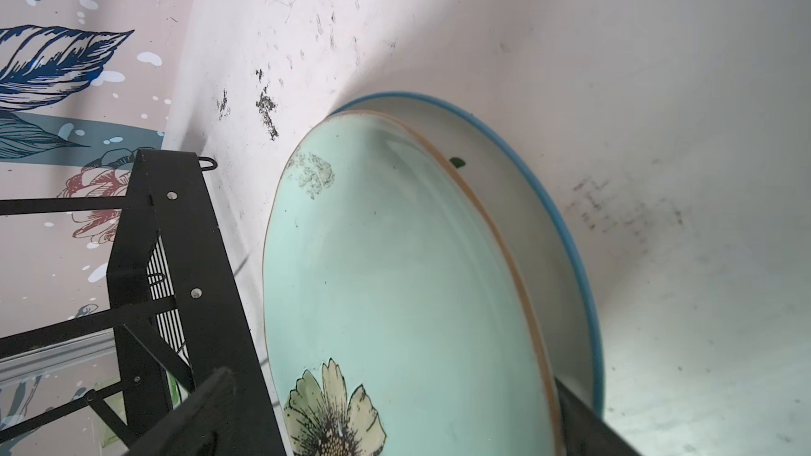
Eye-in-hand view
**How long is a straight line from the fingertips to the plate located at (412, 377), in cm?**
4 centimetres away.

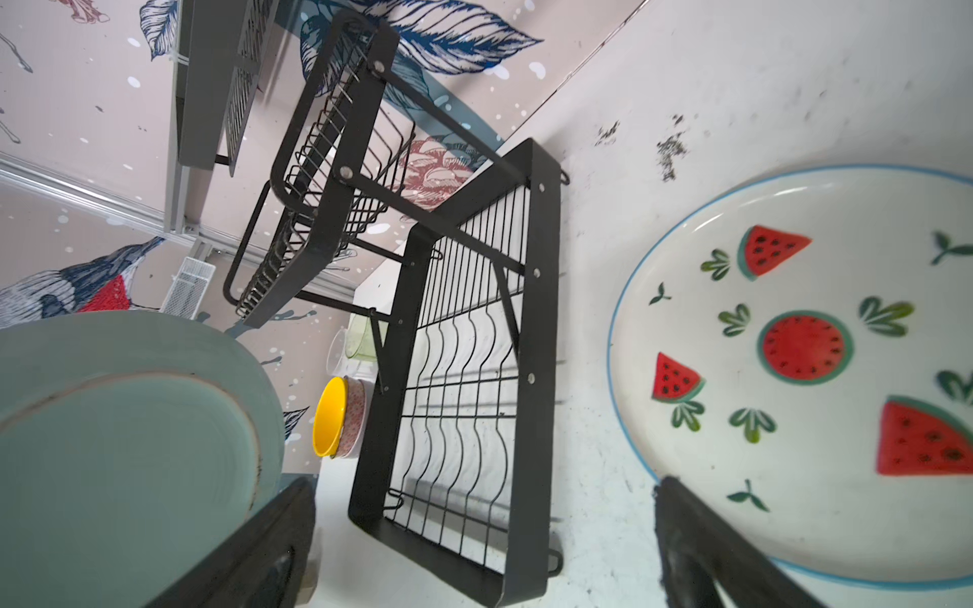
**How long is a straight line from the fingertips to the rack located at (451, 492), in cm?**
35 centimetres away.

